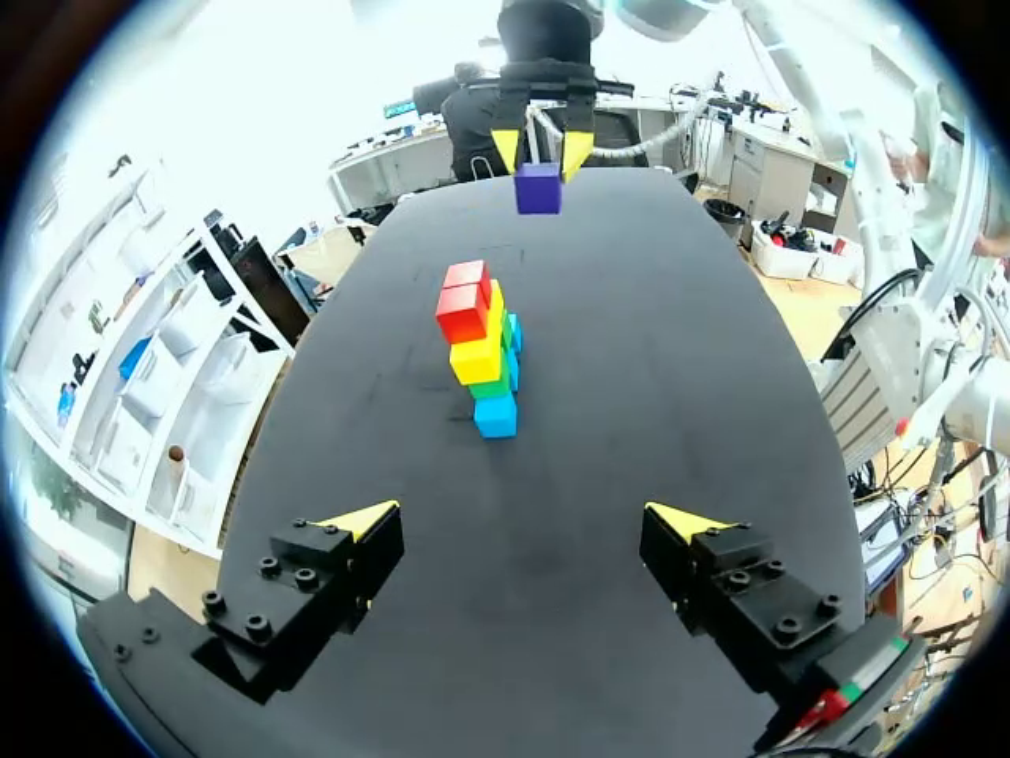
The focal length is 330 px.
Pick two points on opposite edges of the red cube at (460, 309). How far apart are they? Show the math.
Physical size ≈ 4.1 cm
Edge pixels: (456, 286), (467, 340)
Size in the image = √((467 − 456)² + (340 − 286)²) = 55 px
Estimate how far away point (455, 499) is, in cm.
26.3
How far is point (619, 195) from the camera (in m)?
0.555
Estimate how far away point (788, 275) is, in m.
1.400
